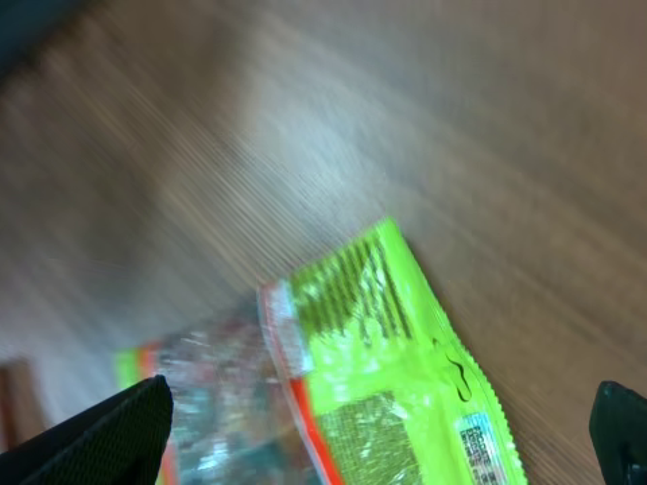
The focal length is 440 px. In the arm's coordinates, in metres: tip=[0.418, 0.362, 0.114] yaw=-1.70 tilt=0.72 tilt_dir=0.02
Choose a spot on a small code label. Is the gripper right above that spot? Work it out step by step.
Small code label: at (473, 426)
Going straight down, the gripper lands at: (413, 383)
Error right in the image ≈ 0.027 m
Error up in the image ≈ -0.018 m
Image right, in the arm's axes = (cos(yaw), sin(yaw)) = (cos(-1.70), sin(-1.70)) = (-0.129, -0.992)
Image up, in the arm's axes = (-sin(yaw), cos(yaw)) = (0.992, -0.129)
Move = error right × image right + error up × image up = 0.027 × (-0.129, -0.992) + (-0.018) × (0.992, -0.129) = (-0.021, -0.024) m
New position = tip + move = (0.418, 0.362) + (-0.021, -0.024) = (0.397, 0.338) m
Distance to move = √((-0.021)² + (-0.024)²) = 0.032 m
Lined up (within 0.02 m)? 0.032 ≥ 0.02, so no
